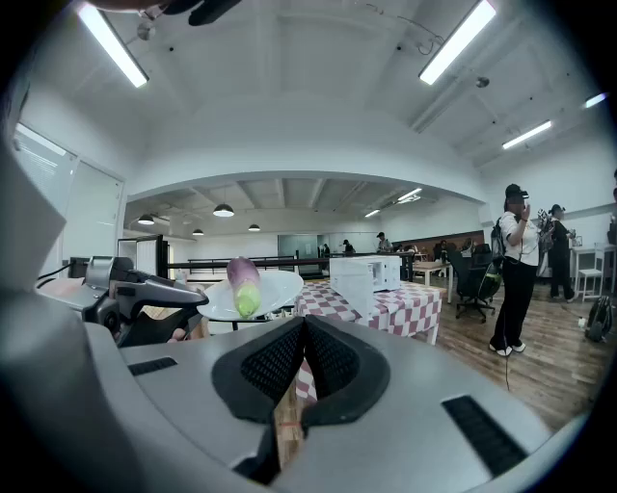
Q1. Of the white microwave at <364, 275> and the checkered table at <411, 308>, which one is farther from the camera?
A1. The checkered table.

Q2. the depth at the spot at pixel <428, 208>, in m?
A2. Roughly 4.73 meters.

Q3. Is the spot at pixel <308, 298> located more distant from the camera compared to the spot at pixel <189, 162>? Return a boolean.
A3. False

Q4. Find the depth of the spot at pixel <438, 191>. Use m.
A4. Roughly 2.38 meters.

